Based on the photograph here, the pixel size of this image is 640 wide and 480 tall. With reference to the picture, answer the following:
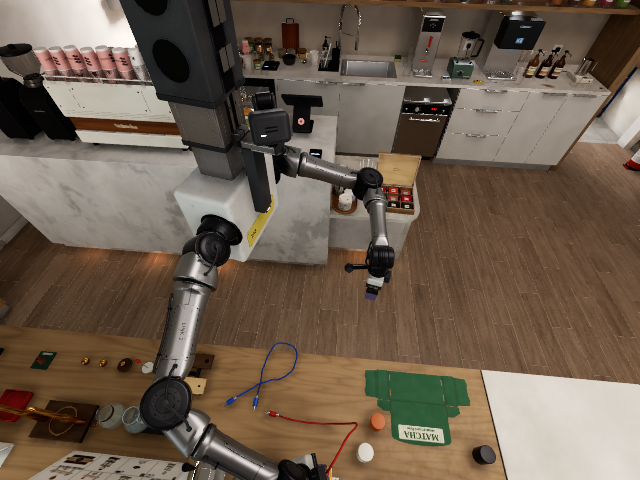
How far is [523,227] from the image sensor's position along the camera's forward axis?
2.835 metres

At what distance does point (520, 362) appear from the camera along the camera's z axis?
2.044 m

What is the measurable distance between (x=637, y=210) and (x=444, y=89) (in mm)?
2278

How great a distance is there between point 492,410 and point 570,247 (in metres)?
2.287

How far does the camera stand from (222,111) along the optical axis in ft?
2.361

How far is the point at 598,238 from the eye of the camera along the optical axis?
2.758 m

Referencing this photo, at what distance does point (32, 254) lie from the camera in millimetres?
2579

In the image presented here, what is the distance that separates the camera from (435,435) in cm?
109.3

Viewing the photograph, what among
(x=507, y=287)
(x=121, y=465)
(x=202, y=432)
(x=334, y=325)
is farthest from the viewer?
(x=507, y=287)

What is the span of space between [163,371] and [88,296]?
220.8 cm

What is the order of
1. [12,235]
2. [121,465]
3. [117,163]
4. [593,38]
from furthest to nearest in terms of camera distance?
[593,38]
[12,235]
[117,163]
[121,465]

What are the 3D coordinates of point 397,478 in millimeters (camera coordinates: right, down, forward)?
(263, 811, 1017)

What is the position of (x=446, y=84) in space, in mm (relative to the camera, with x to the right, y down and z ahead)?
(1154, -1419, 2729)

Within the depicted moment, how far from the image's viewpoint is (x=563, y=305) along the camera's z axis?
2.321 m

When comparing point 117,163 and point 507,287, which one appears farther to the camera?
point 507,287

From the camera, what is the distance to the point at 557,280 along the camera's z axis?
97.03 inches

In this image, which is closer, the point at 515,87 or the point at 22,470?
the point at 22,470

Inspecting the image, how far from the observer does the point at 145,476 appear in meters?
0.948

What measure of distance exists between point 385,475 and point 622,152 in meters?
4.712

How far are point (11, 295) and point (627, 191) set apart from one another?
5809 millimetres

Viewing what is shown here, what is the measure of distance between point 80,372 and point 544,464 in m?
1.788

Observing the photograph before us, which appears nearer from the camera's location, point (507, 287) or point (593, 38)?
point (507, 287)

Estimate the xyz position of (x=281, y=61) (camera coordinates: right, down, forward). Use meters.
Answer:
(-0.389, -1.805, 3.025)
